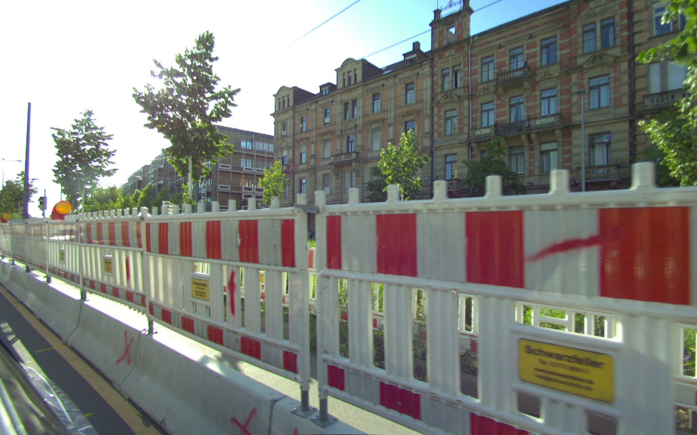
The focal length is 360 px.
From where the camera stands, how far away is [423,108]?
1.43 m

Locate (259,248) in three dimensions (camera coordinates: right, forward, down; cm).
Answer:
(-547, 2362, 202)

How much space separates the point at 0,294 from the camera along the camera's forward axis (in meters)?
7.91

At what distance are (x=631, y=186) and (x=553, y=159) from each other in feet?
16.3

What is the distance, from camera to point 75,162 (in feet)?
49.2

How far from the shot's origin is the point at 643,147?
22368mm

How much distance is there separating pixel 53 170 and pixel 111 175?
211 cm

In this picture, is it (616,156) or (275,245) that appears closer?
(275,245)

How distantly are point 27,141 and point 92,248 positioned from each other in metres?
28.6

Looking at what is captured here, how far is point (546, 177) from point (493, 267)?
26.6 meters

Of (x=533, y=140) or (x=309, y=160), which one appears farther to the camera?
(x=309, y=160)

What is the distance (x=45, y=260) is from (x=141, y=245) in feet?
14.3

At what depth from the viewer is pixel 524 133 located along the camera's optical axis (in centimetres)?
2643

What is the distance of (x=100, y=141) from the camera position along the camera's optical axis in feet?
51.9

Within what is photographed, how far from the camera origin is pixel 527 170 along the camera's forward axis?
2698cm

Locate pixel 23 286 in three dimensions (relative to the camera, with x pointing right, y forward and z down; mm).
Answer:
(-6449, 7307, 1371)

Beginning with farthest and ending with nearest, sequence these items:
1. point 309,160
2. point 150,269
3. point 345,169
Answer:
1. point 309,160
2. point 345,169
3. point 150,269

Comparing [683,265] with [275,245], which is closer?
[683,265]

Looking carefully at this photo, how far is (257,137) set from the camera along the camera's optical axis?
87.5 inches

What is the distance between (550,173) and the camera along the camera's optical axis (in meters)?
26.0

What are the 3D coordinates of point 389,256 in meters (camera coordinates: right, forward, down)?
(1.93, 15.10, 1.61)

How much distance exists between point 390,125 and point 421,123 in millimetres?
136

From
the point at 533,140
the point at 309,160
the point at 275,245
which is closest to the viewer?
the point at 275,245
